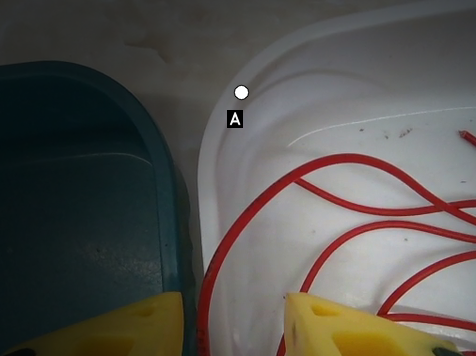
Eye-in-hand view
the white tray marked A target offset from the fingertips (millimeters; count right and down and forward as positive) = [3, -45, 45]
